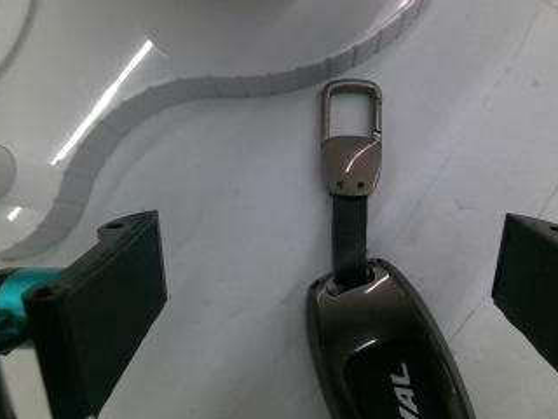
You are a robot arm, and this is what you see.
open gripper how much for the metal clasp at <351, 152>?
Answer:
0.020 m.
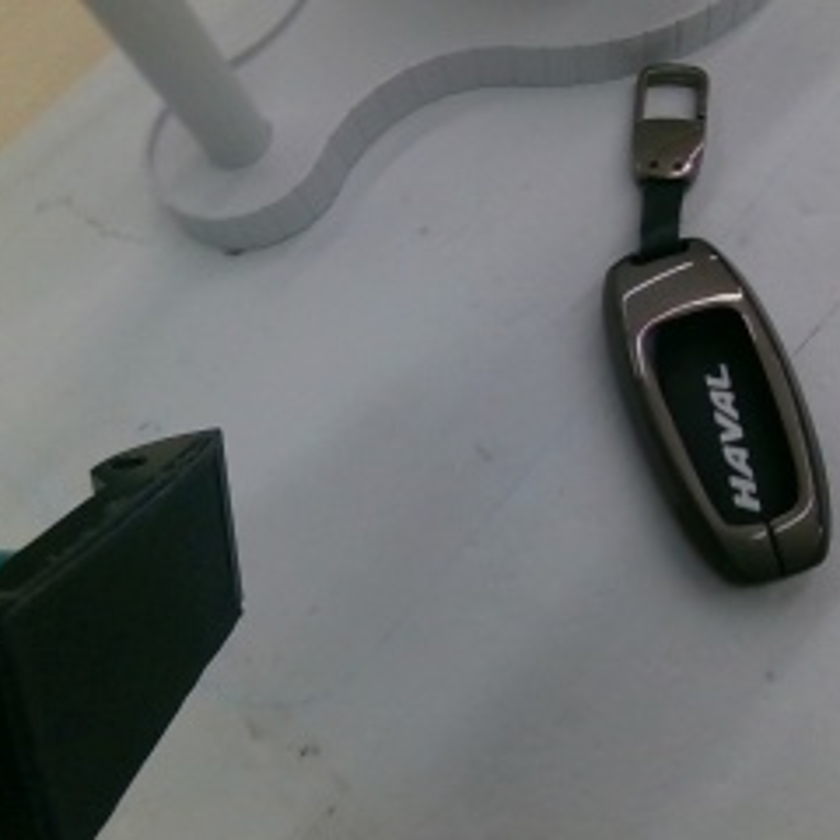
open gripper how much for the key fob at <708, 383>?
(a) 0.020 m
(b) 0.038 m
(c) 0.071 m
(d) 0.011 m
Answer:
(b) 0.038 m
